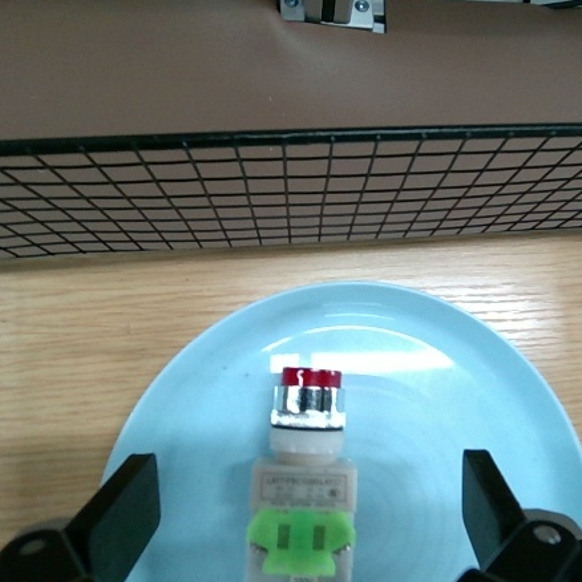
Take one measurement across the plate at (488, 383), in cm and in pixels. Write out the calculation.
Real span ≈ 17.5 cm
Edge pixels: (122, 431), (574, 431)
Span in the image = 574 − 122 = 452 px
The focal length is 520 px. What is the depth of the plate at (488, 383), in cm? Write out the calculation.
Distance from the camera = focal length × real span / span in the image = 520 × 17.5 / 452 = 20.1 cm
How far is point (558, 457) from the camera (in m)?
0.210
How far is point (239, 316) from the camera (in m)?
0.199
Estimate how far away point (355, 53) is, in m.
0.421
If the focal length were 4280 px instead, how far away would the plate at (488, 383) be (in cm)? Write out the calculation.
Distance from the camera = focal length × real span / span in the image = 4280 × 17.5 / 452 = 165.7 cm
